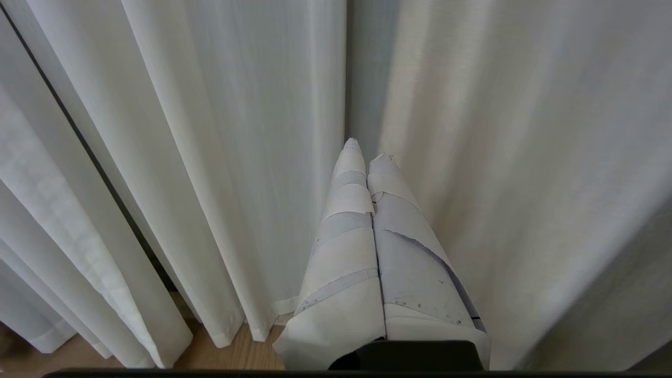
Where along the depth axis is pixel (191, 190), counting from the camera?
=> Roughly 63.8 cm.
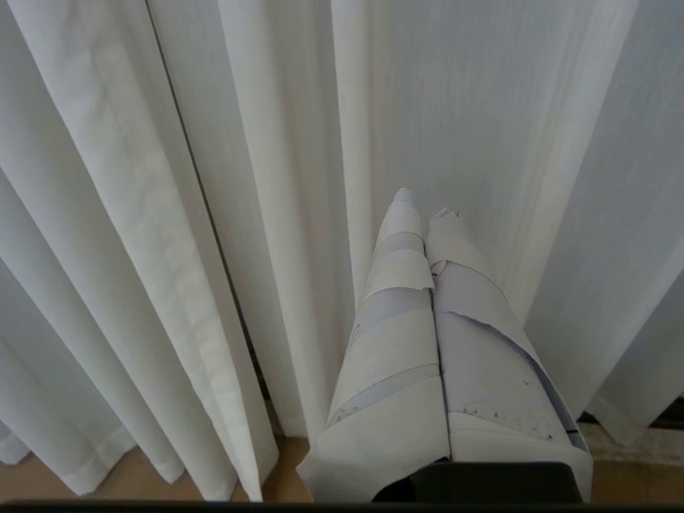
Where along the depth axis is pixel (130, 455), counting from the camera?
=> Roughly 101.7 cm.
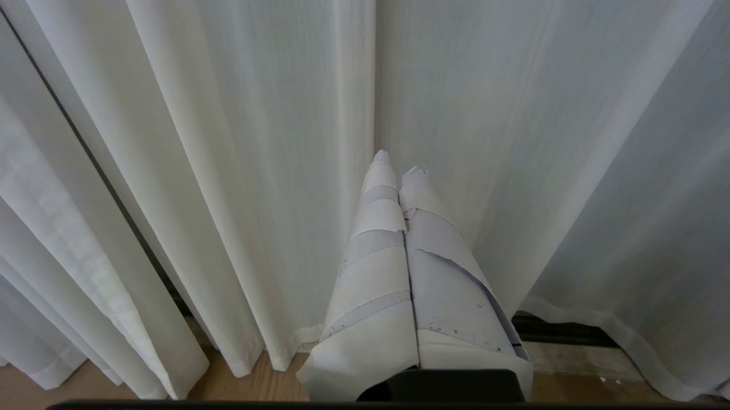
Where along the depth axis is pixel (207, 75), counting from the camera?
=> Roughly 49.3 cm.
